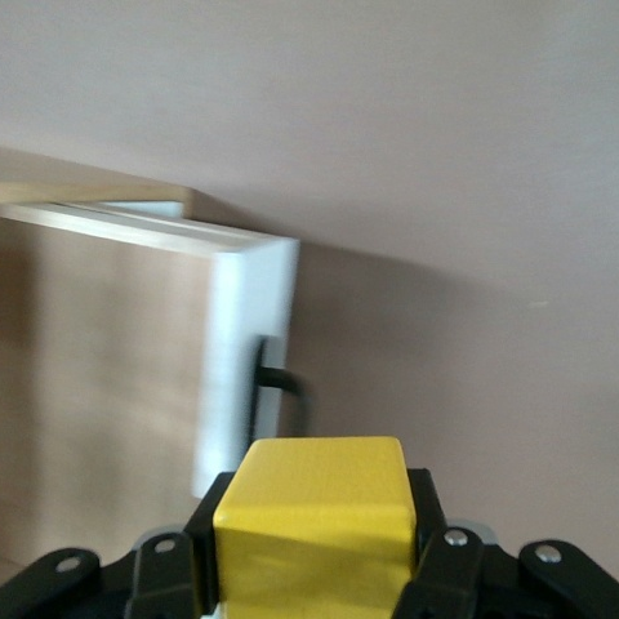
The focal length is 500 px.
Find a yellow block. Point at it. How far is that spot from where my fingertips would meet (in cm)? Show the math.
Where the fingertips would meet: at (323, 493), depth ≈ 16.4 cm
Yellow block: at (315, 519), depth ≈ 11.7 cm
Ahead = object depth - fingertip depth = 11.7 - 16.4 = -4.7 cm
Right of the fingertips ≈ 0.1 cm
Down from the fingertips ≈ -1.1 cm
Total distance = √(ahead² + right² + down²) = √((-4.7)² + 0.1² + (-1.1)²) = 4.8 cm
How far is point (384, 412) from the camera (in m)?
0.442
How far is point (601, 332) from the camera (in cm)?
38.1
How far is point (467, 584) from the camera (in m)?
0.094
